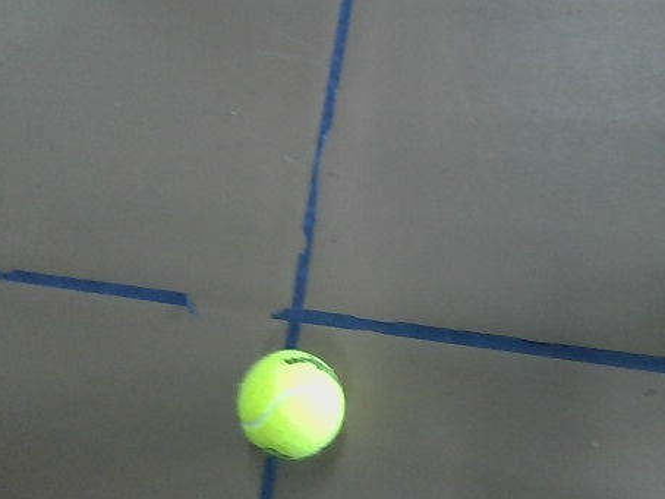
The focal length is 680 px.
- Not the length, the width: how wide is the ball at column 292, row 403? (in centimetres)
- approx. 6.8 centimetres
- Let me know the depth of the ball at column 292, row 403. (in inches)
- approx. 16.4 inches
